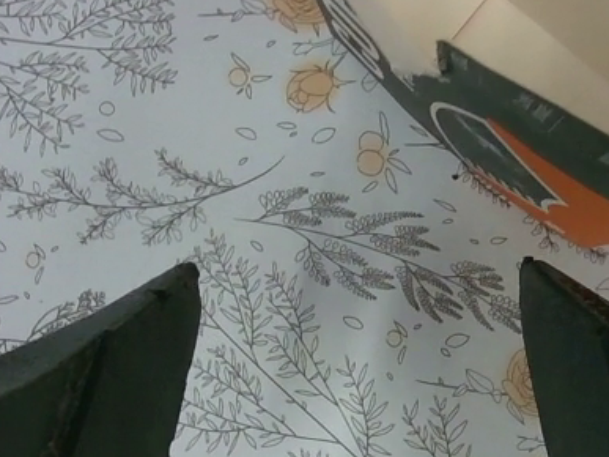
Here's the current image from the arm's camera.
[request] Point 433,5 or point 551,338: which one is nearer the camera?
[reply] Going with point 551,338.
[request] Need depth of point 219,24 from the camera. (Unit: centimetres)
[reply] Point 219,24 sits about 25.3 cm away.
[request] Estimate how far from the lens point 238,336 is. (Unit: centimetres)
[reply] That's 24.1 cm.
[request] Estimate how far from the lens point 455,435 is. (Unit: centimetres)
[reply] 22.5 cm, roughly.
